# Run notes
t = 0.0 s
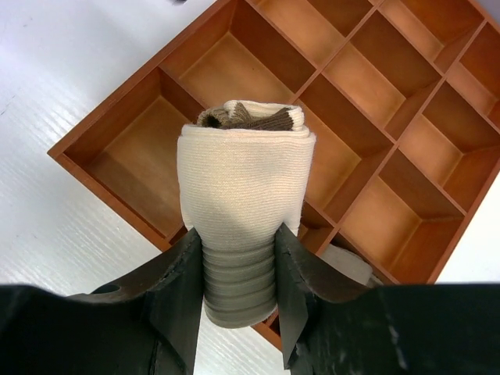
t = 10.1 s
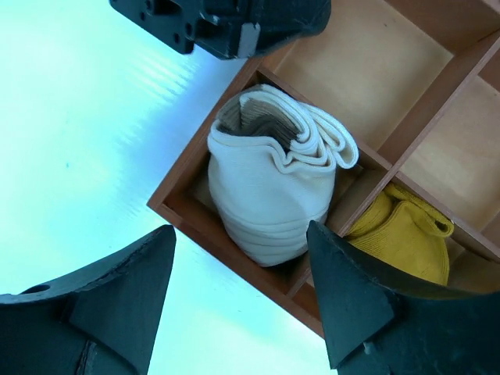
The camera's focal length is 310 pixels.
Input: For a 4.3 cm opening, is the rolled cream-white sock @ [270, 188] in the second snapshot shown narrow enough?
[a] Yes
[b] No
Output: b
